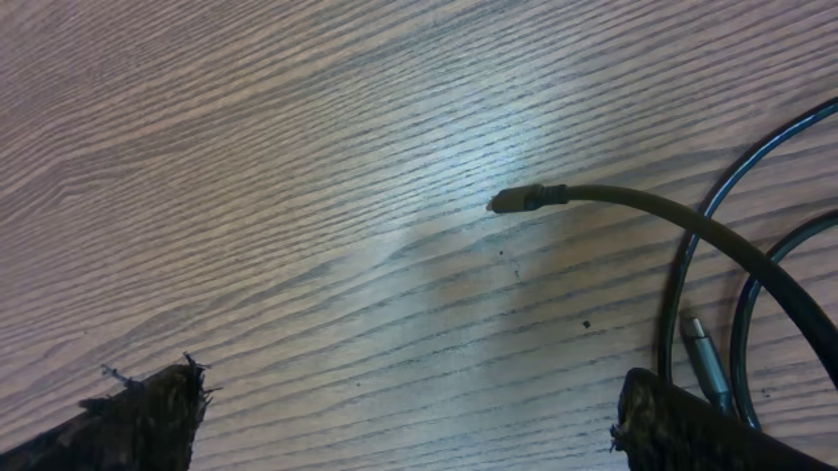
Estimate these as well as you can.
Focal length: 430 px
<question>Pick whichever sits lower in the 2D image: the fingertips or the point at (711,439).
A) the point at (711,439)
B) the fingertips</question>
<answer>A</answer>
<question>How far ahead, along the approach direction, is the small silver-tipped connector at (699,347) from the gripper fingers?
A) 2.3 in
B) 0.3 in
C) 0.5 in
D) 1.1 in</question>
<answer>A</answer>
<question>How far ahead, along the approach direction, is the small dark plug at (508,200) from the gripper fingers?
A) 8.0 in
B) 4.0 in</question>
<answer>B</answer>
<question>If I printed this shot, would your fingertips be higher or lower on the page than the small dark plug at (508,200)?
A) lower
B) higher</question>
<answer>A</answer>
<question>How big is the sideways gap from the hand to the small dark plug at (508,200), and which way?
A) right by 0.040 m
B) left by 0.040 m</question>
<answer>A</answer>
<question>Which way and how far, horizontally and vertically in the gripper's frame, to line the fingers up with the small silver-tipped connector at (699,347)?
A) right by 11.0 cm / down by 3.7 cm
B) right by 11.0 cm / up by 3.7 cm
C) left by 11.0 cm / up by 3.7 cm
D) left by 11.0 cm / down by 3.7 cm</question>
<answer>A</answer>
